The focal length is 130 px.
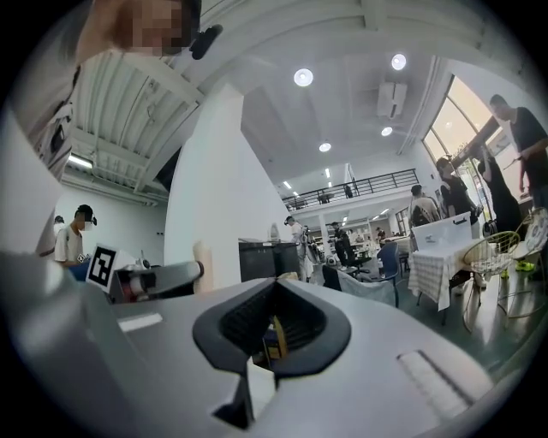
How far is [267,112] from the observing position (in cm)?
427.9

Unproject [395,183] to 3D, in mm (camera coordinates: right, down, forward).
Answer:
(5407, -1497, 4612)

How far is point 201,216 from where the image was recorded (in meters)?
0.468

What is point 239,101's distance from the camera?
888mm

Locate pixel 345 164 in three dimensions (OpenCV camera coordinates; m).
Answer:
(3.741, -2.815, 6.319)

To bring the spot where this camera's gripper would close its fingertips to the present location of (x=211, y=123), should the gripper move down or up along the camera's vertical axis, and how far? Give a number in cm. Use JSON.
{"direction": "up", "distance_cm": 57.4}

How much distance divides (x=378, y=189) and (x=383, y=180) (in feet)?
1.594

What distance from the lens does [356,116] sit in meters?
3.930

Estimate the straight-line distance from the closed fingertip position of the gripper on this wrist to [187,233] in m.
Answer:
0.494

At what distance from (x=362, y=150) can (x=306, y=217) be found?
4.525 meters

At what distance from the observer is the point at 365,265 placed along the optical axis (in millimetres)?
2846

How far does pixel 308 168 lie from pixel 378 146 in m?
3.924

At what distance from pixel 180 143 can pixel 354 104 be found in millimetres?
5619

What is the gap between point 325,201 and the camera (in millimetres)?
6403

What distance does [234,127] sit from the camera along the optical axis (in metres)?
0.774

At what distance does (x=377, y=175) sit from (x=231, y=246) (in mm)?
7157

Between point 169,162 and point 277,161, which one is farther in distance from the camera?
point 277,161

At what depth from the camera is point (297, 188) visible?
25.876ft

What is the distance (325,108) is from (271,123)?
7.367 feet

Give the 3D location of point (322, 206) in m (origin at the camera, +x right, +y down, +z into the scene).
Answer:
(2.168, -0.458, 5.968)

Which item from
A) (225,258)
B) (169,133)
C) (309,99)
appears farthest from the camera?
(309,99)

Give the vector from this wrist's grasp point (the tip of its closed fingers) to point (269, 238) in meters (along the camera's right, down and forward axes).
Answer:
(-0.164, 0.448, 2.794)

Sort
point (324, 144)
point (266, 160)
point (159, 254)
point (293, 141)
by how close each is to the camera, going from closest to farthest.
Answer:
point (159, 254)
point (324, 144)
point (293, 141)
point (266, 160)

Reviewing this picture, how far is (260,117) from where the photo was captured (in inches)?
176.07

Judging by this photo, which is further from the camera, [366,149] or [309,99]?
[366,149]

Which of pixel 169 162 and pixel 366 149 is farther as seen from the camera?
pixel 366 149

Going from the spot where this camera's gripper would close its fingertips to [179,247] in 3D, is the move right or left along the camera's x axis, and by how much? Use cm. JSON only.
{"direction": "left", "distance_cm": 40.6}
